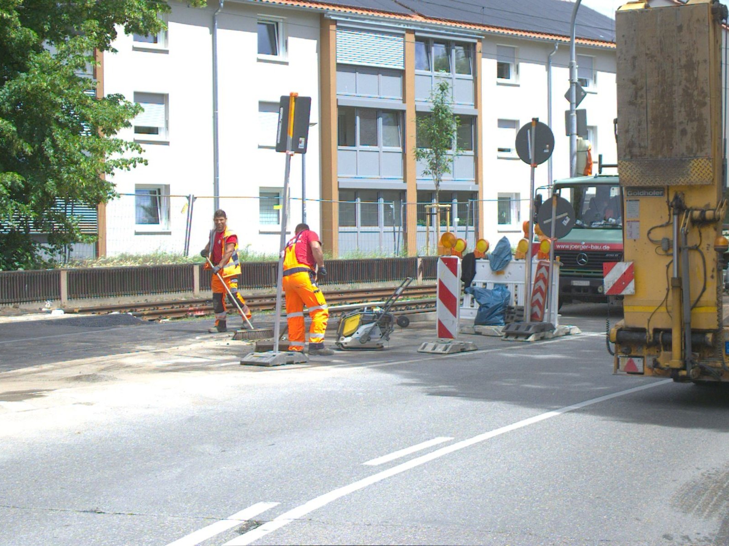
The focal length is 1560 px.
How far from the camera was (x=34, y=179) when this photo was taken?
29040mm

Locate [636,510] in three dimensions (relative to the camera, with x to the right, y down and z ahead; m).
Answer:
(1.54, 1.34, 8.85)

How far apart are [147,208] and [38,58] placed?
507 inches

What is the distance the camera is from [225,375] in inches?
627

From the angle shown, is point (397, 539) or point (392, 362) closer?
point (397, 539)

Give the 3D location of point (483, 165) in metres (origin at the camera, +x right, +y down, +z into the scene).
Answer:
(4.10, -3.68, 53.78)

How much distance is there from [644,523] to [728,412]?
503 cm

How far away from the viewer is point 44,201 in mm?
31379

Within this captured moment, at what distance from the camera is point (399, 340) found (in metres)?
19.5

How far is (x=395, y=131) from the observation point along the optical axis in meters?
50.7

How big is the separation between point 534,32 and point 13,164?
29160 millimetres

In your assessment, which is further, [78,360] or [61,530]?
[78,360]

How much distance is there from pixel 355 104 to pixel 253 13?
6.14 m

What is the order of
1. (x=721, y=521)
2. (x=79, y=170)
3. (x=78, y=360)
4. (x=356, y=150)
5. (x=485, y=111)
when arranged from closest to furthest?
(x=721, y=521), (x=78, y=360), (x=79, y=170), (x=356, y=150), (x=485, y=111)

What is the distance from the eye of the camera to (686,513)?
8664 millimetres

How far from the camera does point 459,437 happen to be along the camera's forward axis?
1166cm

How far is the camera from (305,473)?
32.7 feet

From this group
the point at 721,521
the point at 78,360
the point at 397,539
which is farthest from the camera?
the point at 78,360

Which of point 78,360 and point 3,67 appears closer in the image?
point 78,360

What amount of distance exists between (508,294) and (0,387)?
9.89 metres

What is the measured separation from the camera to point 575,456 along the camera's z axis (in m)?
10.7

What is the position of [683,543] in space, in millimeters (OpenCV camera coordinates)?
(1601, 1352, 7860)

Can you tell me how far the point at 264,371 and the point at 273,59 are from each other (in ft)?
105
